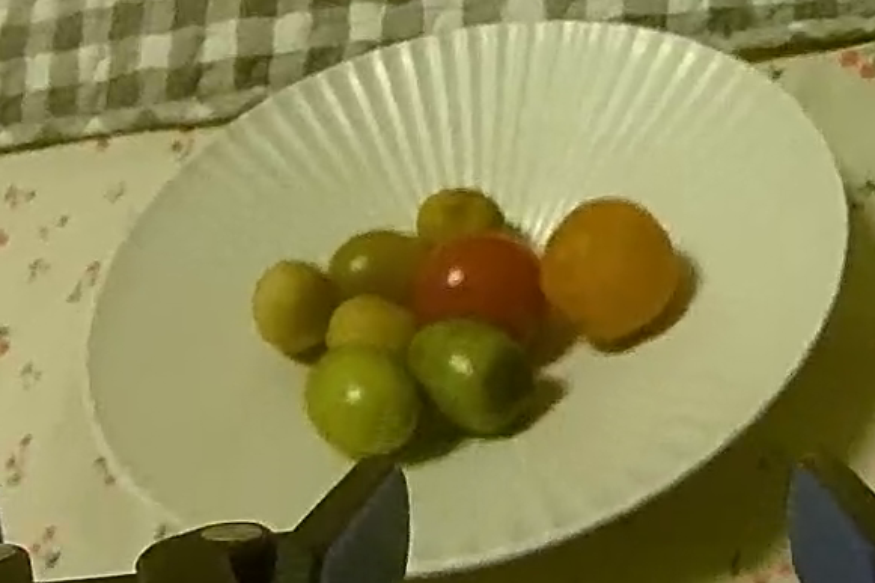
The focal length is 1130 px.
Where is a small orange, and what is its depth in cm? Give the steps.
Position in the image: (612, 267)
Edge pixels: (563, 221), (659, 317)
Apparent size = sqrt((659 - 563)^2 + (317 - 221)^2) = 136 px
True size ≈ 3.5 cm
Distance from the camera = focal length * true size / apparent size = 1130 * 3.5 / 136 = 29.1 cm
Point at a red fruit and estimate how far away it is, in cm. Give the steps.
Position in the image: (487, 274)
Edge pixels: (418, 270), (541, 293)
Apparent size = sqrt((541 - 418)^2 + (293 - 270)^2) = 125 px
True size ≈ 3.5 cm
Distance from the camera = focal length * true size / apparent size = 1130 * 3.5 / 125 = 31.6 cm
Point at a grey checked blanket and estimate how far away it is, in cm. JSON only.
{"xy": [17, 2], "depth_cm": 45.0}
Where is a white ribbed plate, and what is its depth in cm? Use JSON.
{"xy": [562, 112], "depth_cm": 35.9}
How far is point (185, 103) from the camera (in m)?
0.42
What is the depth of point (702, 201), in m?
0.32
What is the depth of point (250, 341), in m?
0.31
